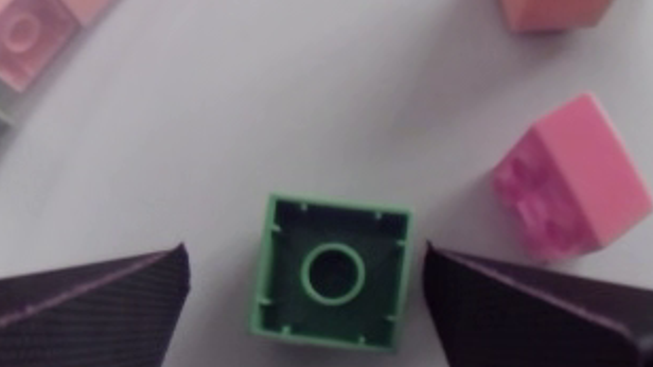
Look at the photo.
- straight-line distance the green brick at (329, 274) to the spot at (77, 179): 8.5 cm
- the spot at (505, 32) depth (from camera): 13.7 cm
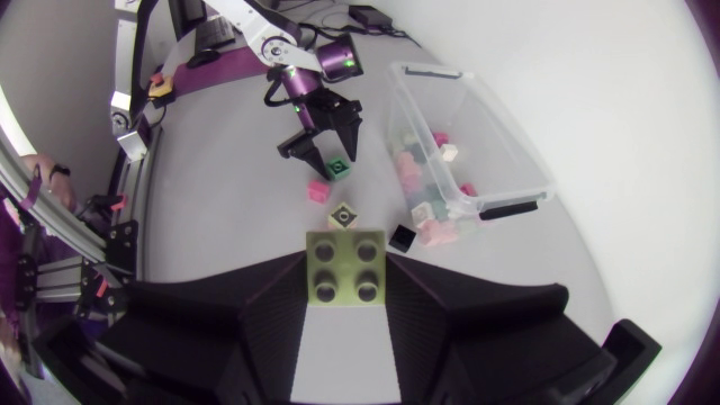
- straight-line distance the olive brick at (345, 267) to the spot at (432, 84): 42.9 cm
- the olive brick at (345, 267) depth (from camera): 9.7 cm
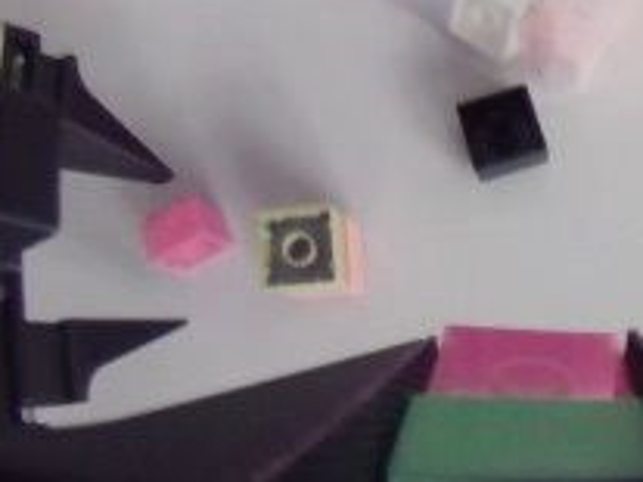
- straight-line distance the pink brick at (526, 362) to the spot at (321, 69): 26.7 cm
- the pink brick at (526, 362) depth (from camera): 9.6 cm
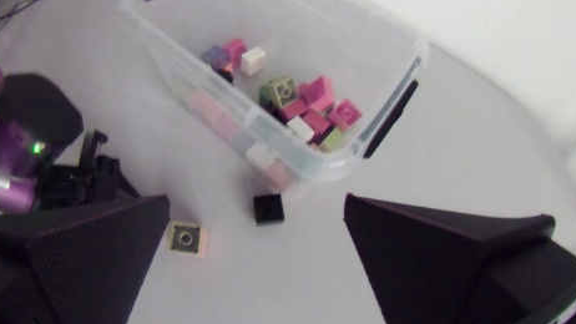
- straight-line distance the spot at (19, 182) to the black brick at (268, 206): 25.3 cm
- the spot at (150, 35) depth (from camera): 21.4 cm
